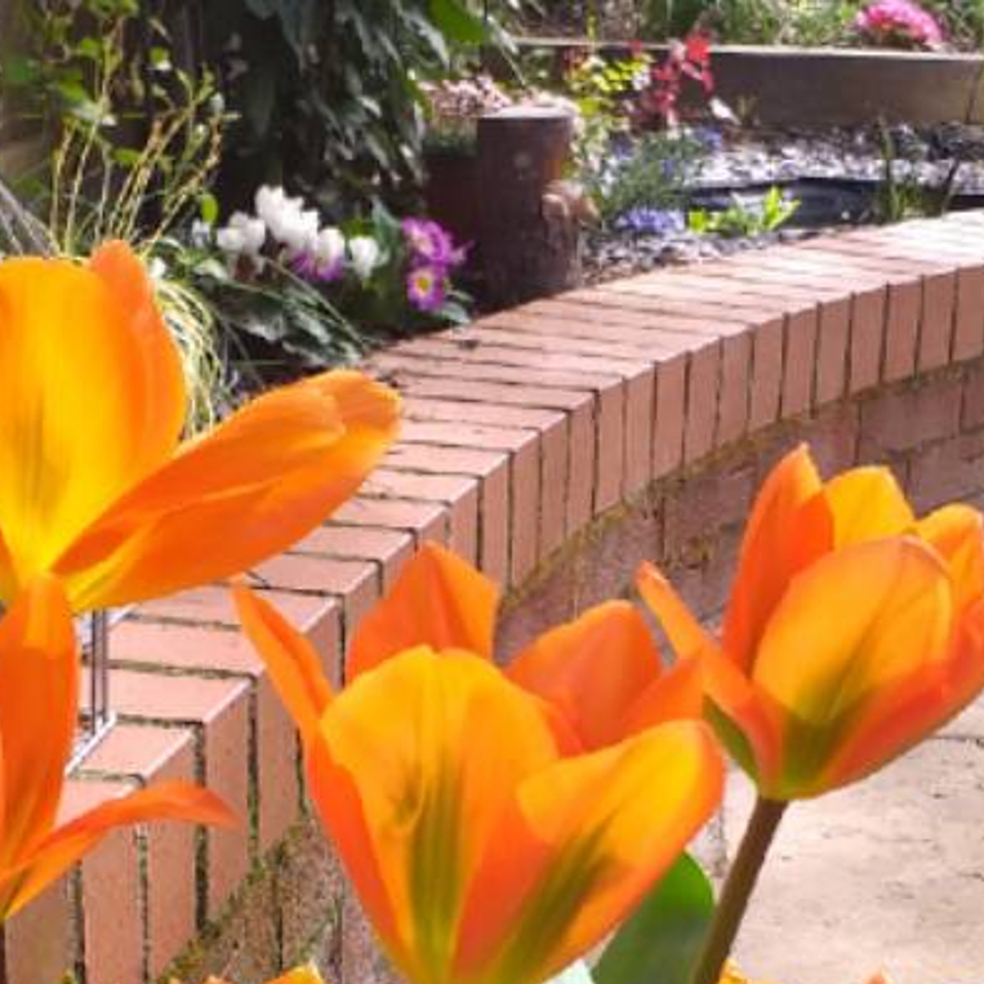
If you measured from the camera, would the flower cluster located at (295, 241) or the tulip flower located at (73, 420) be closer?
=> tulip flower
